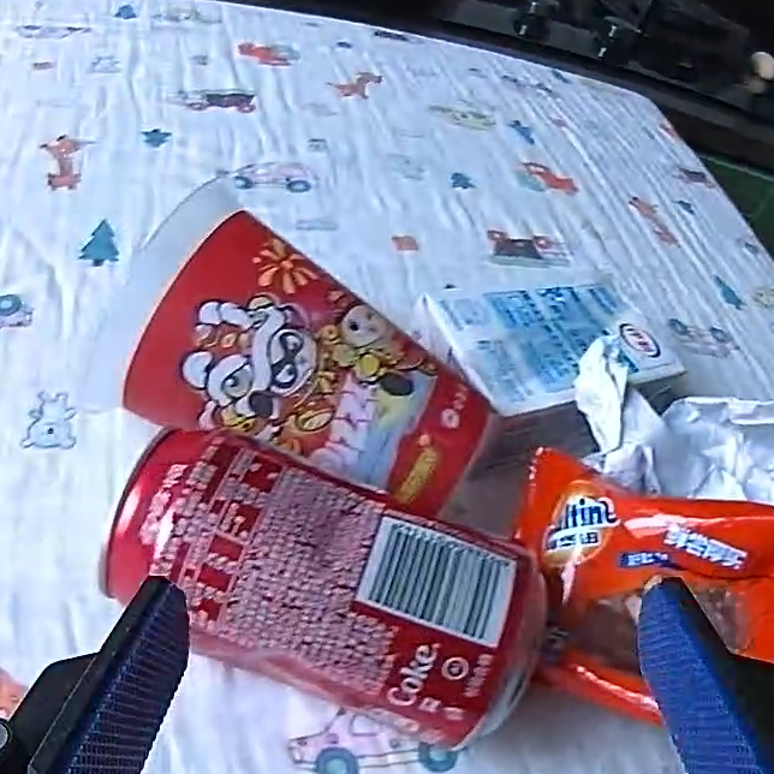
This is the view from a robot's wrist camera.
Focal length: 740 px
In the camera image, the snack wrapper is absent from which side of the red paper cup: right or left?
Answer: left
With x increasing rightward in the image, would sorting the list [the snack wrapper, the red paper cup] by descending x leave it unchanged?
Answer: yes
